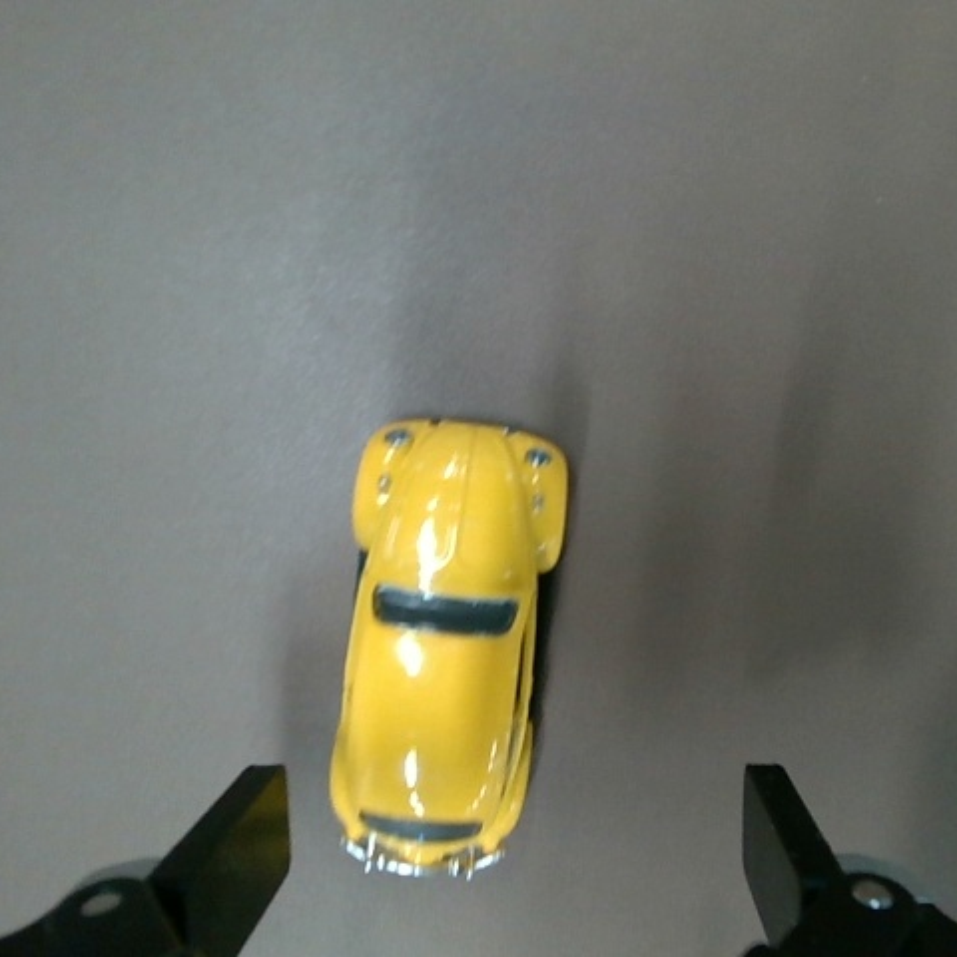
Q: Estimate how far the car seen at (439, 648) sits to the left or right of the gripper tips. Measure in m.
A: 0.016 m to the left.
